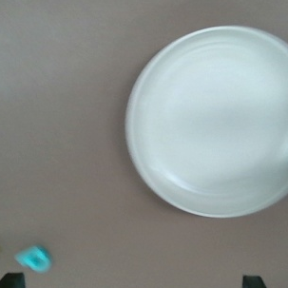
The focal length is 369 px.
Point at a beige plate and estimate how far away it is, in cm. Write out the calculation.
Pixel: (224, 120)
Endpoints: (224, 26), (224, 217)
Apparent size = 217 − 26 = 191 px
Real size ≈ 20.1 cm
Depth = focal length × real size ÷ apparent size = 369 × 20.1 ÷ 191 = 38.8 cm
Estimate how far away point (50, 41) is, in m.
0.379
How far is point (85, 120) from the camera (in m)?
0.398
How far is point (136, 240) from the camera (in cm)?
43.0
